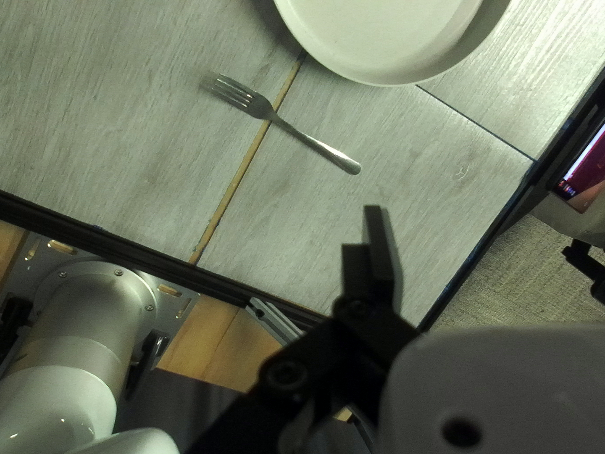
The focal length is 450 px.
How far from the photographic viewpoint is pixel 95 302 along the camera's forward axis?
451mm

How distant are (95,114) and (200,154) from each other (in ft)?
0.337

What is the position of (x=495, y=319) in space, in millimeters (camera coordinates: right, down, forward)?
(701, 335, 1604)

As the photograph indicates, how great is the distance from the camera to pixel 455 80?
0.482 meters

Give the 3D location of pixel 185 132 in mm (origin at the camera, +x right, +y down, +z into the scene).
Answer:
(-118, -96, 469)

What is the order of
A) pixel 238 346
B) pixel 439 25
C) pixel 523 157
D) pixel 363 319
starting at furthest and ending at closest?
pixel 238 346 → pixel 523 157 → pixel 439 25 → pixel 363 319

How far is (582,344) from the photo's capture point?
7.4 centimetres

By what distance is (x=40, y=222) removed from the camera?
18.80 inches

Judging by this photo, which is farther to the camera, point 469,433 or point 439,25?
point 439,25

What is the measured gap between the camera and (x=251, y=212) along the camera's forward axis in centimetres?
51.4

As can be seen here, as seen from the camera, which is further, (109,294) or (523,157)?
(523,157)

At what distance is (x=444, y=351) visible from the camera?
0.247 ft

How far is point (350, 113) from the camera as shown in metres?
0.482

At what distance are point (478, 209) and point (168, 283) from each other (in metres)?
0.384

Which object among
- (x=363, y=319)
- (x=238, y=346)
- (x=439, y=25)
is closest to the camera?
(x=363, y=319)

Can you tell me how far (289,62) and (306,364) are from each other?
40.6 cm

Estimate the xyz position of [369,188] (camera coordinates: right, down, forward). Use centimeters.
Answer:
(7.8, -4.5, 52.0)

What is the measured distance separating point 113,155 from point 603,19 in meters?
0.540

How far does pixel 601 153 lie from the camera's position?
0.548 metres

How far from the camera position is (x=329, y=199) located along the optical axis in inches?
20.49

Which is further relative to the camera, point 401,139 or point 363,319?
point 401,139

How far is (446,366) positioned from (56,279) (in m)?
0.528

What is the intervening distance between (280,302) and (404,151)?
0.236m
